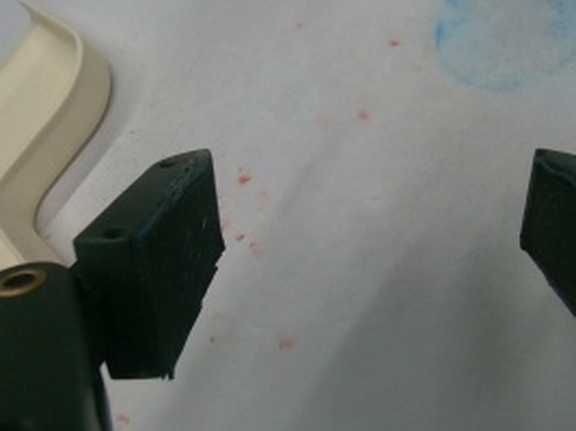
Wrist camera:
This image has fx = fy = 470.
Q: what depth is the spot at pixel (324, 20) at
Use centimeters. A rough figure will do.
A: 17 centimeters
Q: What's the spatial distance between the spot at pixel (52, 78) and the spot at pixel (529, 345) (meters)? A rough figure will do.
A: 0.23 meters
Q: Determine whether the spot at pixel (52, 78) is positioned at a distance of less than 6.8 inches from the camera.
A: no
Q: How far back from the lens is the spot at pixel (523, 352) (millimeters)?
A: 104 millimeters
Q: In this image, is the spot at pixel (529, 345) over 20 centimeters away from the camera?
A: no
